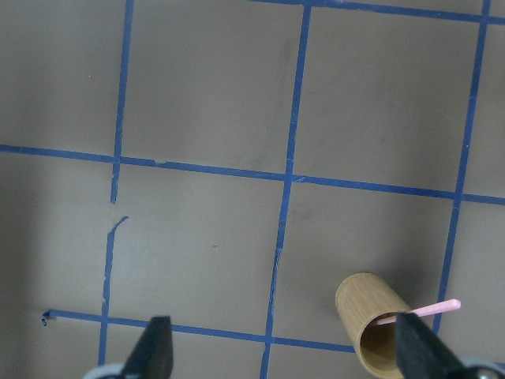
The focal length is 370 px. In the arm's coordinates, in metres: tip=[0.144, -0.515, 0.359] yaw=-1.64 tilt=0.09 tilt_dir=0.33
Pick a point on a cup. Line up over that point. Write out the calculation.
Cup: at (365, 299)
Where the gripper would land: (272, 222)
Offset right in the image ≈ 0.107 m
Offset up in the image ≈ -0.085 m
Image right, in the arm's axes = (cos(yaw), sin(yaw)) = (cos(-1.64), sin(-1.64)) = (-0.069, -0.998)
Image up, in the arm's axes = (-sin(yaw), cos(yaw)) = (0.998, -0.069)
Move = offset right · image right + offset up · image up = 0.107 · (-0.069, -0.998) + (-0.085) · (0.998, -0.069) = (-0.092, -0.101) m
Goal = tip + move = (0.144, -0.515) + (-0.092, -0.101) = (0.052, -0.616) m
Length of the move = √((-0.092)² + (-0.101)²) = 0.137 m
Lined up already (within 0.02 m)? 0.137 ≥ 0.02, so no
